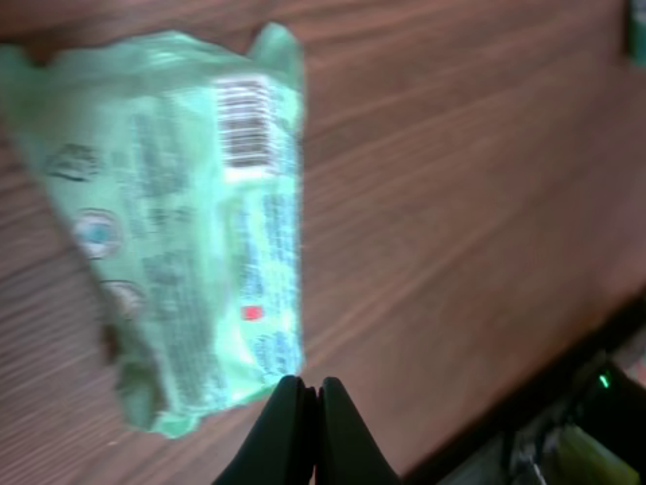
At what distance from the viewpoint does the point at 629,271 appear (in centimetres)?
40.3

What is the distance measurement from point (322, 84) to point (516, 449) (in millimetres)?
346

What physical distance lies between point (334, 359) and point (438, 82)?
0.140 m

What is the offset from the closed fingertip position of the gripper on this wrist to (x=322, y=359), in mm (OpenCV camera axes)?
(4, 25, 127)

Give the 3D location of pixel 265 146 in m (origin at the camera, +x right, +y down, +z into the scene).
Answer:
(-0.017, -0.028, 0.128)

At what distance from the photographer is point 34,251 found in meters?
0.126

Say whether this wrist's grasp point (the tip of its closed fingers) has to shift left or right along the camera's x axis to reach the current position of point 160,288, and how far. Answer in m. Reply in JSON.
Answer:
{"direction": "left", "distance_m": 0.040}

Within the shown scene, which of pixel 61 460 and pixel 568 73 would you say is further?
pixel 568 73

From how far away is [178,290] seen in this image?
124mm

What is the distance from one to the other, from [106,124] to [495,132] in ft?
0.589

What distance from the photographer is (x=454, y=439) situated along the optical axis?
0.354 m

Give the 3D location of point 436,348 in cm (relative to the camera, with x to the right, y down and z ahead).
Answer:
(7.2, 6.7, 27.9)

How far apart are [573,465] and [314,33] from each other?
40.9 centimetres

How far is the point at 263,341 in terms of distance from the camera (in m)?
0.154

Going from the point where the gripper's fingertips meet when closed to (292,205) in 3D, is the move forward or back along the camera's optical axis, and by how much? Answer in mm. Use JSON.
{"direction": "forward", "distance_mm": 48}

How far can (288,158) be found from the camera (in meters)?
0.134

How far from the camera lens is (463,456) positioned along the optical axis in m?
0.348

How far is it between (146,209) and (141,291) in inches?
0.89

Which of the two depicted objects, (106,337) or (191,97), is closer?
(191,97)

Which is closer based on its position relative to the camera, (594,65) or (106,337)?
(106,337)

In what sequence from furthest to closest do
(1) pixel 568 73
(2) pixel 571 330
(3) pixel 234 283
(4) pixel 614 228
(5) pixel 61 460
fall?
(2) pixel 571 330 → (4) pixel 614 228 → (1) pixel 568 73 → (5) pixel 61 460 → (3) pixel 234 283

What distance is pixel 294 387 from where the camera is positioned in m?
0.085

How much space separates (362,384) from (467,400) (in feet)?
0.430

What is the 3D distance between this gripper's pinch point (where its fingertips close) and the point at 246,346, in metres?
0.059

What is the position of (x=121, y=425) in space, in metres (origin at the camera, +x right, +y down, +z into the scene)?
(-0.081, 0.073, 0.172)

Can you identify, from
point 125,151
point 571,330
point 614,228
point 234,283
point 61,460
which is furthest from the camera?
point 571,330

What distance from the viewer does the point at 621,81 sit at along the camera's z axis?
0.842ft
